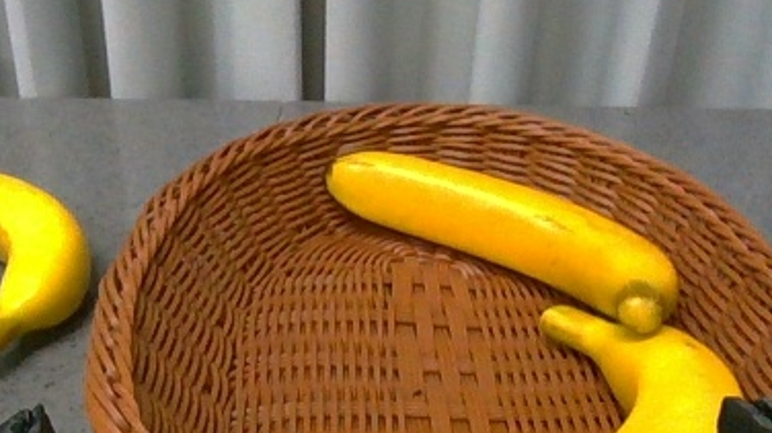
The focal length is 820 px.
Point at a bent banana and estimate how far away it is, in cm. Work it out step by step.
Location: (530, 230)
Endpoints: (339, 156), (677, 296)
Size in pixels = √((677 − 339)² + (296 − 156)²) = 366 px
Real size ≈ 17.5 cm
Depth = focal length × real size ÷ size in pixels = 820 × 17.5 ÷ 366 = 39.2 cm
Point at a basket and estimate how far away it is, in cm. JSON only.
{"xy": [325, 390], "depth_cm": 32.5}
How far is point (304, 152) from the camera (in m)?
0.422
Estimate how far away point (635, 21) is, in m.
0.612
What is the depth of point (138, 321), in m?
0.294
